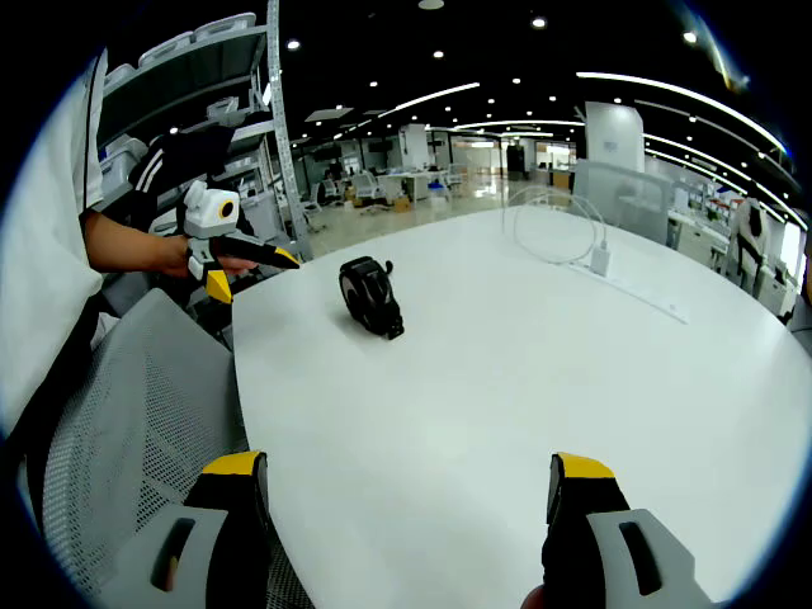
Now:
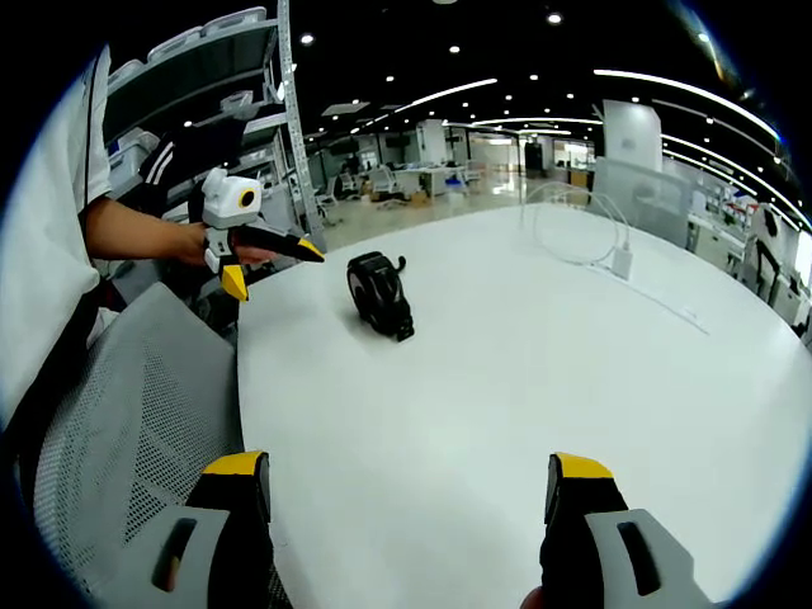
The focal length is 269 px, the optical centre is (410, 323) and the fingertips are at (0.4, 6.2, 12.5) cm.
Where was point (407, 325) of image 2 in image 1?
[398, 325]
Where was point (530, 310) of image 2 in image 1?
[514, 307]
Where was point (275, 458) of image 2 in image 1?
[273, 458]
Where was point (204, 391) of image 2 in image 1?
[204, 393]
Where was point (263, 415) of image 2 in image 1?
[260, 416]
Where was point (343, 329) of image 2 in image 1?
[335, 330]
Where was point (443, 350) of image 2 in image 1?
[434, 351]
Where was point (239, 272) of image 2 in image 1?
[224, 278]
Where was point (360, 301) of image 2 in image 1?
[353, 303]
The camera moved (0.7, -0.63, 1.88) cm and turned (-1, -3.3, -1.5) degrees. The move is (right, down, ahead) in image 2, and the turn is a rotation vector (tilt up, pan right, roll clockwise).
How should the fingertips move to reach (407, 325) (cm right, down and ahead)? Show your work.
Match in image 1: (398, 325)
Lens distortion: small
Corrected for the turn = (398, 325) rotated by (1, 3.3, 1.5) degrees = (414, 320)
Parallax in x = 414 - 407 = 7 px, too small to triangulate
Estimated depth: about 30.4 cm
Right of the camera = (x - centre x) * depth / focal length = (407 - 410) * 30.4 / 269 = -0.3 cm
Down from the camera = (y - centre y) * depth / focal length = (325 - 323) * 30.4 / 269 = 0.2 cm
From the fingertips = (right, down, depth) - fingertips = (-0.3, 0.2, 30.4) - (0.4, 6.2, 12.5) = (-0.7, -6.0, 17.9) cm
Between the fingers? no
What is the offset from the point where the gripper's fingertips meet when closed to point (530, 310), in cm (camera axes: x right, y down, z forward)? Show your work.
Match in image 1: (514, 307)
Lens distortion: small
Corrected for the turn = (514, 307) rotated by (1, 3.3, 1.5) degrees = (533, 305)
Parallax in y = 305 - 310 = -5 px, too small to triangulate
Estimated depth: about 32.1 cm
Right of the camera: about 15.5 cm
Down from the camera: about -1.7 cm
From the fingertips = (right, down, depth) - fingertips = (15.5, -1.7, 32.1) - (0.4, 6.2, 12.5) = (15.1, -7.9, 19.6) cm
Between the fingers? no
